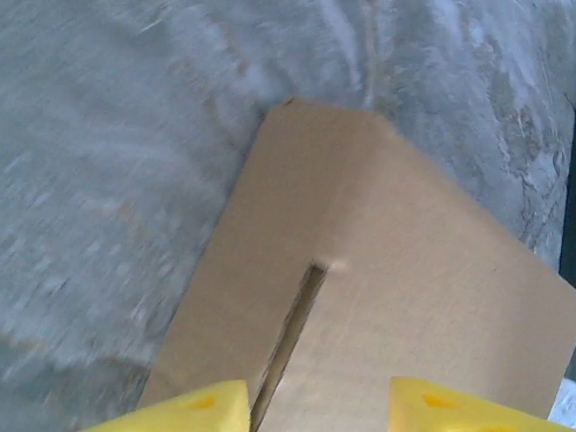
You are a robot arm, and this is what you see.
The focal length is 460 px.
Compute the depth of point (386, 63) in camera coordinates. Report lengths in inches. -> 8.8 in
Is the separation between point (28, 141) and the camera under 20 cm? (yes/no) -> yes
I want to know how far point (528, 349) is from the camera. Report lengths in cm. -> 25.5 cm
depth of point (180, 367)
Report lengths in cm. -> 16.5 cm
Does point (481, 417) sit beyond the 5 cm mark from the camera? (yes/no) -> yes
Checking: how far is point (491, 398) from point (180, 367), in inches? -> 6.7 in
